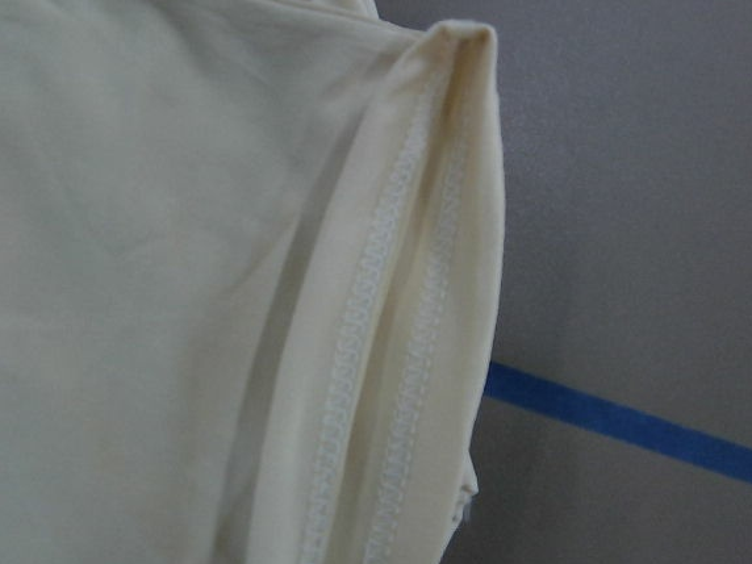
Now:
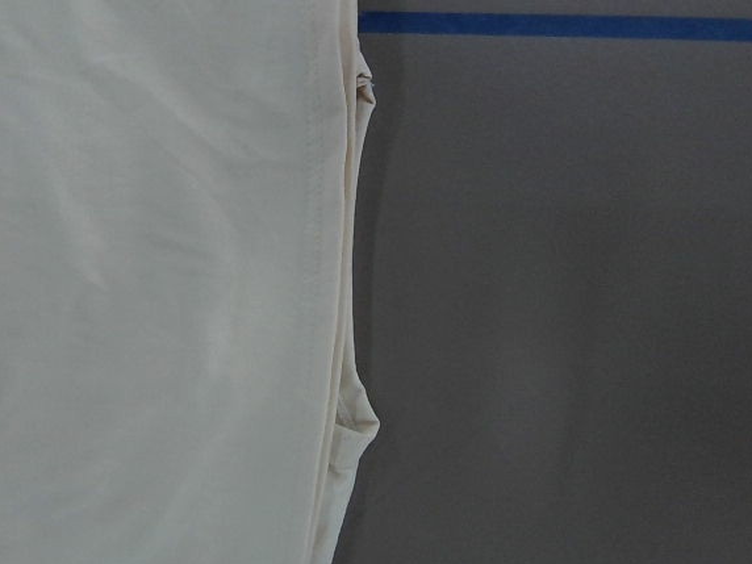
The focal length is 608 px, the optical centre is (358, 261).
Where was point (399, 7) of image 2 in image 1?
[531, 367]
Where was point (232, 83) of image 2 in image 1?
[230, 423]
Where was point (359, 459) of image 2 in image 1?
out of view
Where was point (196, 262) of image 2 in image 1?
out of view
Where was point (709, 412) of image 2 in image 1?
out of view
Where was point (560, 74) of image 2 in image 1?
[741, 538]
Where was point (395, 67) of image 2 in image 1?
[508, 464]
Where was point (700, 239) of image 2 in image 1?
out of view
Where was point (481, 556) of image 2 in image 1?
out of view
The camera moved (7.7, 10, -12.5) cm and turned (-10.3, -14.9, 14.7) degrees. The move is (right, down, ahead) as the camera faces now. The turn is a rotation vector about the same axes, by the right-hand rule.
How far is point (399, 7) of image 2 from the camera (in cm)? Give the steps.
Same point in image 1: (531, 367)
Lens distortion: small
Corrected for the turn = (531, 367) rotated by (10.3, 14.9, -14.7) degrees = (726, 189)
Shift in x = 726 - 399 = 327 px
Pixels from centre = 726 - 358 = 368 px
Depth = (focal length * move right - pixels from centre * move ahead) / shift = (608 * 7.7 - 368 * (-12.5)) / 327 = (4681.6 - (-4600)) / 327 = 9281.6 / 327 = 28.4 cm
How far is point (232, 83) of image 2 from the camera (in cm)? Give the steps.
Same point in image 1: (230, 423)
Lens distortion: small
Corrected for the turn = (230, 423) rotated by (10.3, 14.9, -14.7) degrees = (420, 315)
Shift in y = 315 - 83 = 232 px
Pixels from centre = 315 - 261 = 54 px
Depth = (focal length * move down - pixels from centre * move ahead) / shift = (608 * 10 - 54 * (-12.5)) / 232 = (6080 - (-675)) / 232 = 6755 / 232 = 29.1 cm
